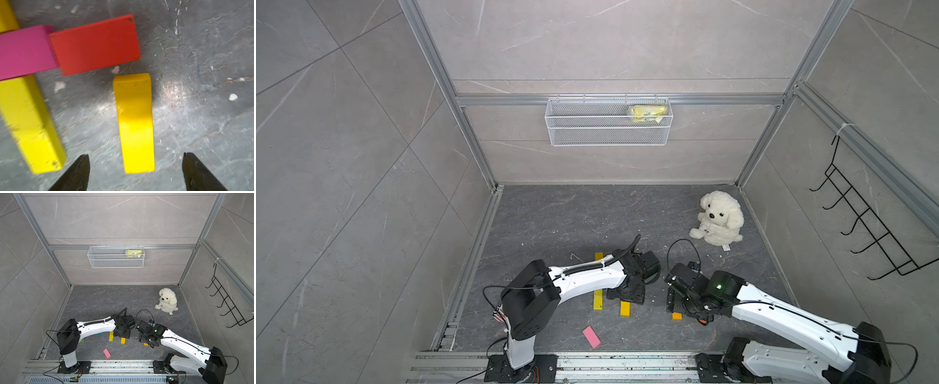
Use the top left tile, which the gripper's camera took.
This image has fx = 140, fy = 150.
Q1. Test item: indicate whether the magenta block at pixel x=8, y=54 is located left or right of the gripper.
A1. left

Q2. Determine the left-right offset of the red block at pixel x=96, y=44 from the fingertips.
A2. left by 3 cm

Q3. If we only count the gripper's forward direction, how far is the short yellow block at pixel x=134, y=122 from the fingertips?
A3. around 3 cm

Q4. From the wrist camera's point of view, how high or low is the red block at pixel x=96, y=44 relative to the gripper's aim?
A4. up by 7 cm

